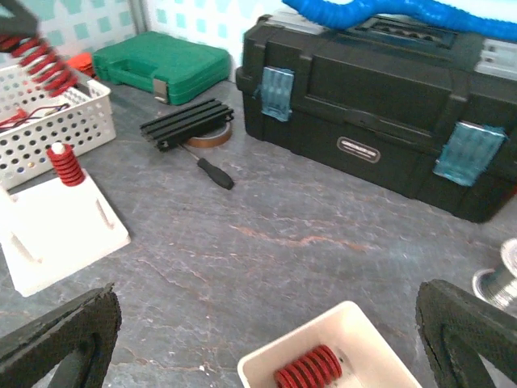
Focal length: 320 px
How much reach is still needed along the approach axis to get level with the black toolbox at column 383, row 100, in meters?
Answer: about 0.317 m
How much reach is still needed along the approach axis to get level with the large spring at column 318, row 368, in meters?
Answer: about 0.097 m
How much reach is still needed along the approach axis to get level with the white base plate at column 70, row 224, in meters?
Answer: about 0.246 m
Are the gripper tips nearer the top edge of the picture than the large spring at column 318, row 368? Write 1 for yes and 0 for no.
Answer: 1
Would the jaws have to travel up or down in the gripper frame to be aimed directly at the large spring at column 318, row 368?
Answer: down
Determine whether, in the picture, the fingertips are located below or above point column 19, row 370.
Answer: above
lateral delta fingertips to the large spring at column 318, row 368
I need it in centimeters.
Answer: right by 4.9 cm
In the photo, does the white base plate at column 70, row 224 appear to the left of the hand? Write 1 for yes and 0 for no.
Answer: 1
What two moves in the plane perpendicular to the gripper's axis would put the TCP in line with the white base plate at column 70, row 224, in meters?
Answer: left by 0.232 m / down by 0.132 m
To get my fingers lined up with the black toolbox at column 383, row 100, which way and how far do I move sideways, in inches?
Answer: right by 5.7 in
